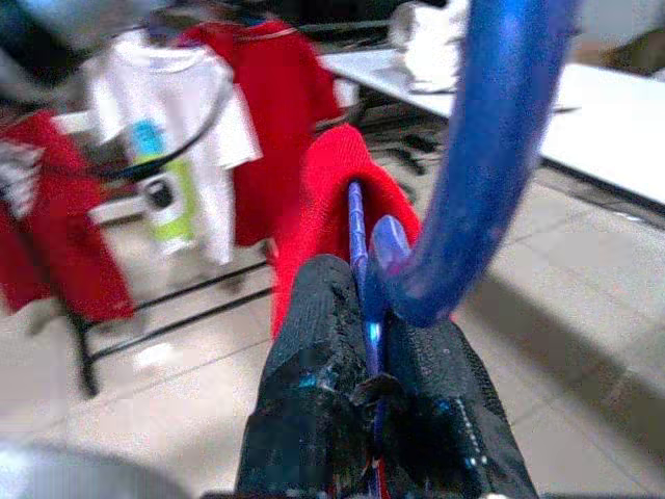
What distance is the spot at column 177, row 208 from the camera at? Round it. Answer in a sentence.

The depth is 114 cm.

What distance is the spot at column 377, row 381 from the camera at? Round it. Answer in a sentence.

The depth is 6 cm.

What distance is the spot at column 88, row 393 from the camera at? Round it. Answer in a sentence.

The depth is 106 cm.

